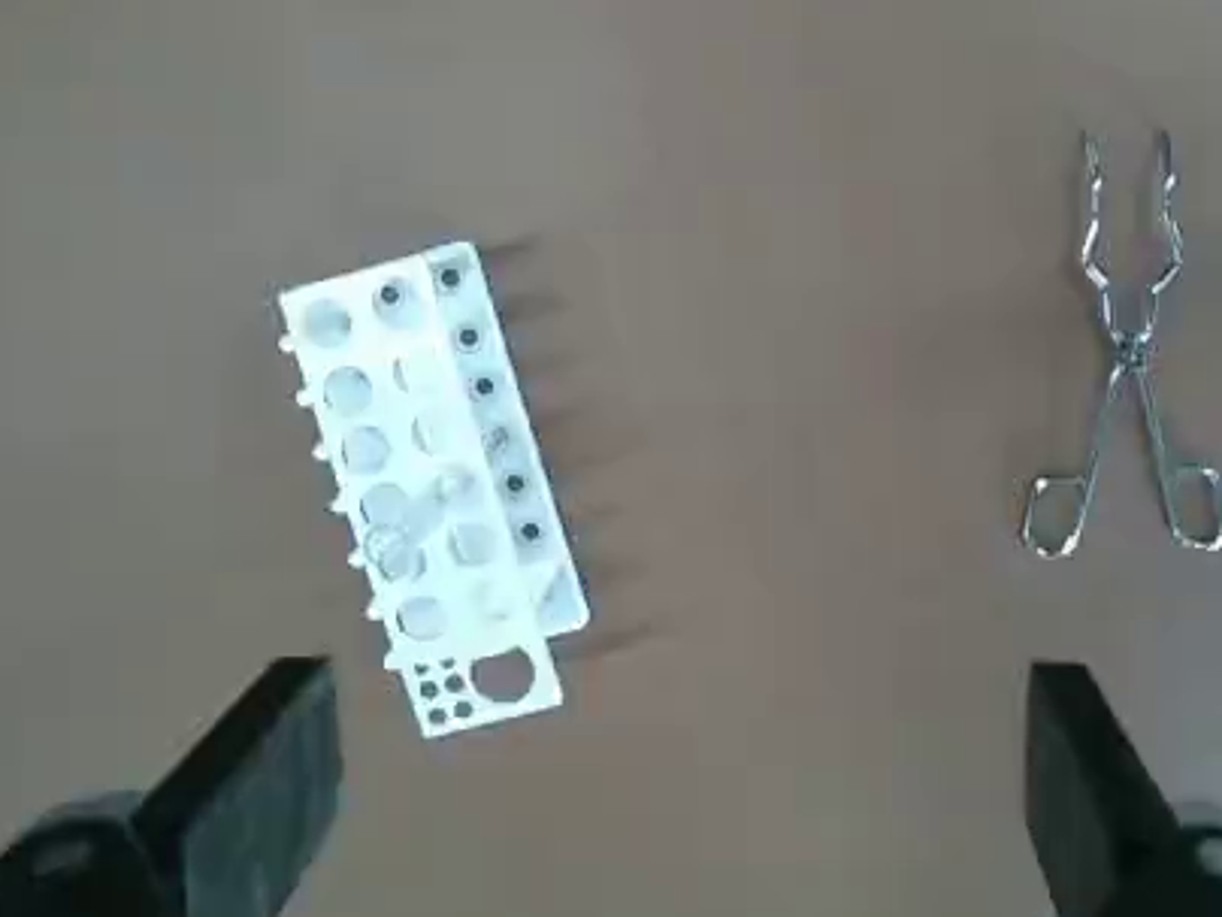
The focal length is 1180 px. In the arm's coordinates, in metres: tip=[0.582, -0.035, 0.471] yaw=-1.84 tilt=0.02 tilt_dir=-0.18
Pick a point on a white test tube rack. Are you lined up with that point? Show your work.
White test tube rack: pixel (424, 494)
Where the gripper would land: (753, 299)
Error right in the image ≈ -0.151 m
Error up in the image ≈ -0.080 m
Image right, in the arm's axes = (cos(yaw), sin(yaw)) = (cos(-1.84), sin(-1.84)) = (-0.266, -0.964)
Image up, in the arm's axes = (-sin(yaw), cos(yaw)) = (0.964, -0.266)
Move = error right · image right + error up · image up = -0.151 · (-0.266, -0.964) + (-0.080) · (0.964, -0.266) = (-0.037, 0.167) m
Target = tip + move = (0.582, -0.035) + (-0.037, 0.167) = (0.545, 0.132) m
Length of the move = √((-0.037)² + 0.167²) = 0.171 m
Lined up (within 0.02 m)? 0.171 ≥ 0.02, so no
